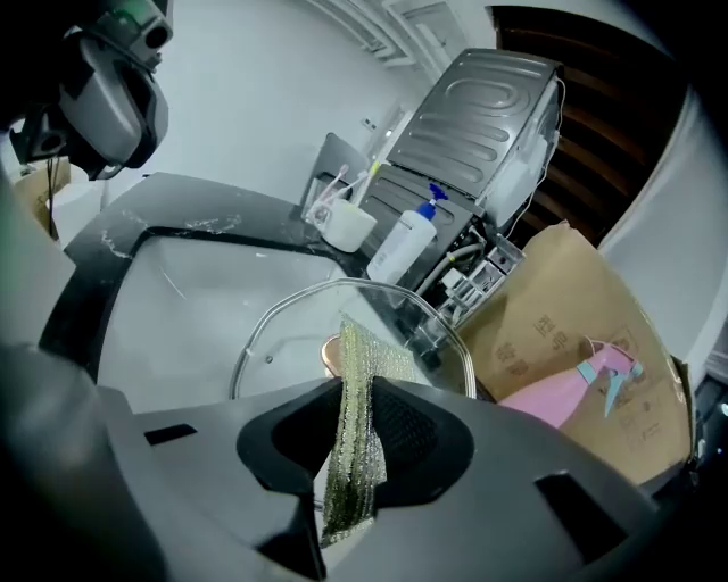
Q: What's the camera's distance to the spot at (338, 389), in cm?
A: It's about 9.7 centimetres away.
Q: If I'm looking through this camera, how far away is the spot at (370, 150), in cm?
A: Maybe 189.7 centimetres.
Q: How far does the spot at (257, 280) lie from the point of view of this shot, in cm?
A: Maybe 24.7 centimetres.
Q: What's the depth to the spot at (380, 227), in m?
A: It's about 0.714 metres away.
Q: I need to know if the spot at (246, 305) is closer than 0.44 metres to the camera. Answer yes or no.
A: yes
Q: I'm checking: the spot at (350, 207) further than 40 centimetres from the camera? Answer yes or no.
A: no
